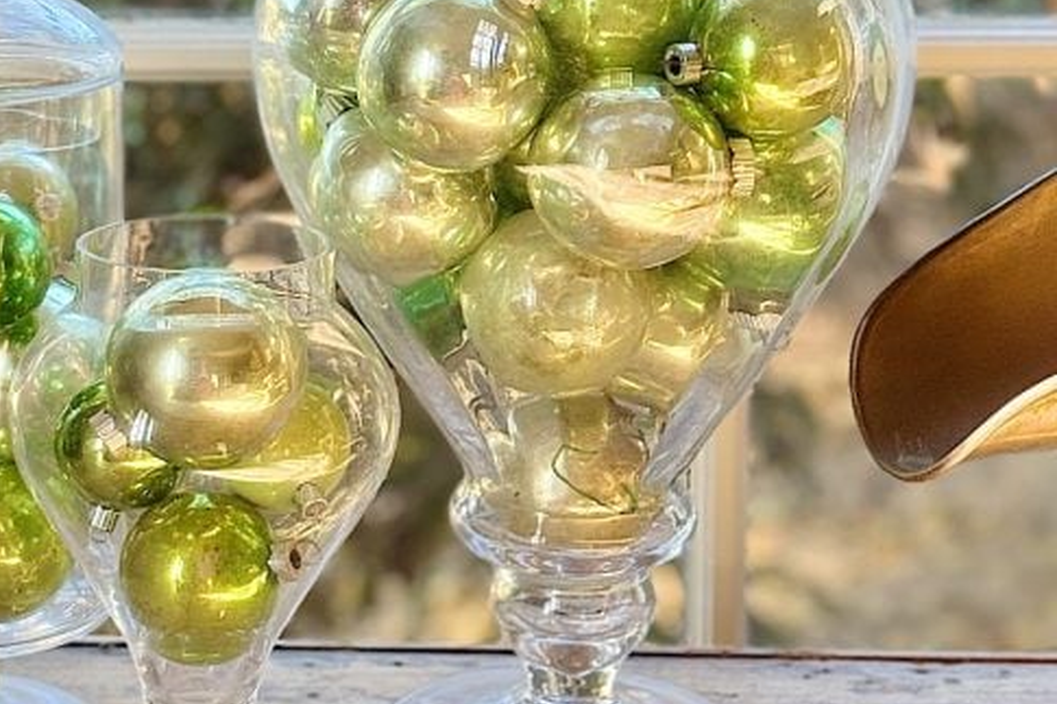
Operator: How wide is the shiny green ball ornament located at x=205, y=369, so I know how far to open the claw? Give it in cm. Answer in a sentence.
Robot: A gripper closing on the shiny green ball ornament located at x=205, y=369 needs an opening of about 5.5 cm.
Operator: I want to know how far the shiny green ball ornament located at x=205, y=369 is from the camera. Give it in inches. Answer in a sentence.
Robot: The z-distance from the camera to the shiny green ball ornament located at x=205, y=369 is 46.3 in.
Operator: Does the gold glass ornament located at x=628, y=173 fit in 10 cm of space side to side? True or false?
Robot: true
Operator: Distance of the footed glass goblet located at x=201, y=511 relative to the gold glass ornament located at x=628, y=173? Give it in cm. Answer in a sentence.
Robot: The distance from the gold glass ornament located at x=628, y=173 to the footed glass goblet located at x=201, y=511 is 15.5 cm.
